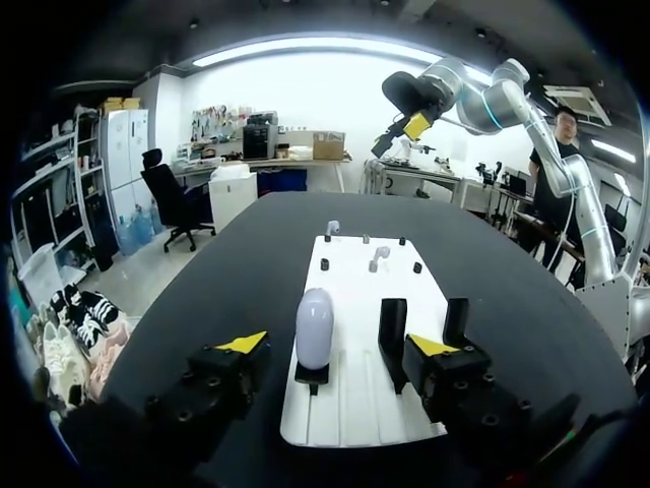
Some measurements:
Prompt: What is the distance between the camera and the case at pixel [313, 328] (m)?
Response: 0.118 metres.

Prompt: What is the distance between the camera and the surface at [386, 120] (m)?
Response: 2.507 metres.

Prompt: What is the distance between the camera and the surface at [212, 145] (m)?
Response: 2.553 metres.

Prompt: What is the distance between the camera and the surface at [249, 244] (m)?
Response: 0.335 metres.

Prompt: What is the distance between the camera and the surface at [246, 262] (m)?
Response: 0.286 metres.

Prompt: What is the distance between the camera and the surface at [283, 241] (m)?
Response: 0.349 metres.

